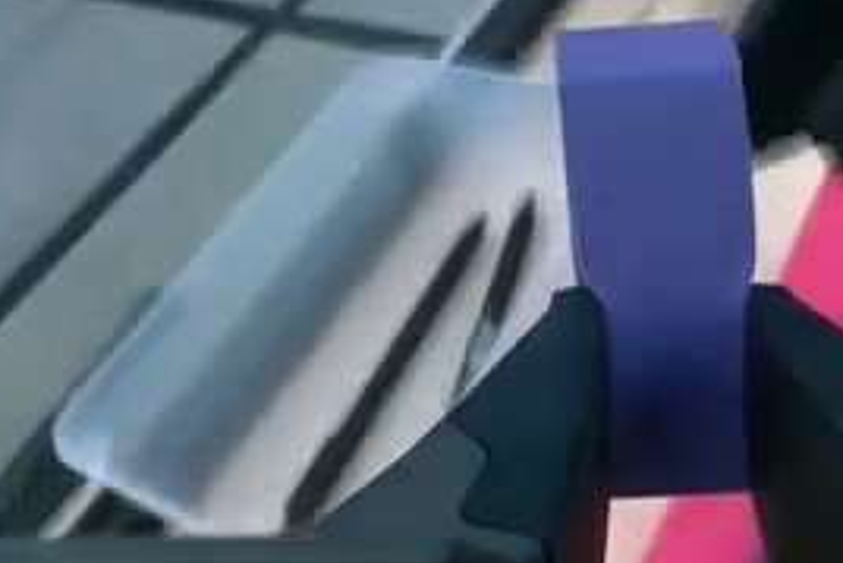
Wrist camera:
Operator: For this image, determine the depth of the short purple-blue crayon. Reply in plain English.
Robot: Roughly 10.6 cm from the viewpoint.
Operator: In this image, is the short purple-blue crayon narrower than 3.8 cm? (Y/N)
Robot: Y
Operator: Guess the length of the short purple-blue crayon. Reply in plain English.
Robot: Roughly 5.0 cm.
